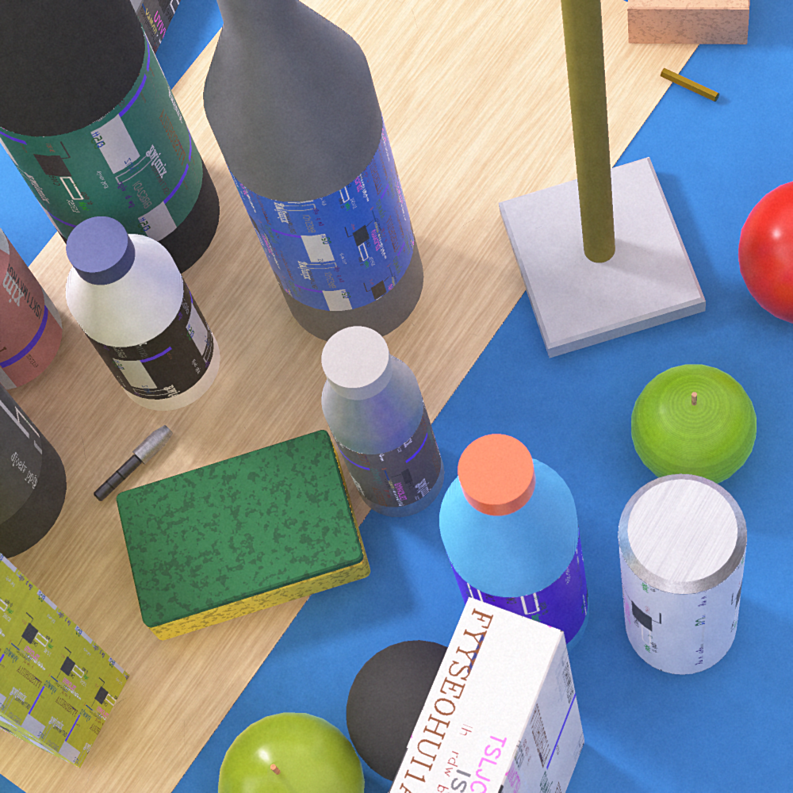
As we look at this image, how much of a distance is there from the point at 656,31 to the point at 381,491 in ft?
1.026

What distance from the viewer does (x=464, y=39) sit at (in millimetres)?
1006

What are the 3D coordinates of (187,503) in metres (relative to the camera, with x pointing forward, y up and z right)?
(0.881, -0.053, -0.105)

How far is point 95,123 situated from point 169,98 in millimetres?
64

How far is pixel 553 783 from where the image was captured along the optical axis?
778 millimetres

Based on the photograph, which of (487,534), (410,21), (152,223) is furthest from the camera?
(410,21)

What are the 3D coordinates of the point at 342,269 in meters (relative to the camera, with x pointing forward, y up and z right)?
(0.862, 0.062, -0.027)

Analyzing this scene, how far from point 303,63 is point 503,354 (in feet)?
0.777

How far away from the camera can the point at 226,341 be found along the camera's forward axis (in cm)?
94.8

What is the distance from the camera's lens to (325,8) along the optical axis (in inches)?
40.51

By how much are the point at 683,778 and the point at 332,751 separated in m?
0.166

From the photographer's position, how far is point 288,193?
0.795 metres

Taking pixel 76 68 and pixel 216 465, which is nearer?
pixel 76 68

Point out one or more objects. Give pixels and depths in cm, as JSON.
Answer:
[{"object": "bottle", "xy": [515, 536], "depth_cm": 71.7}]

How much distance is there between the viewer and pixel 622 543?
2.410ft

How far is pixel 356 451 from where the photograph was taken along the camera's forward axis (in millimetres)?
818

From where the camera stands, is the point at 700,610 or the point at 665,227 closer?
the point at 700,610

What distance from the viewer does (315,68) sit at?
2.450ft
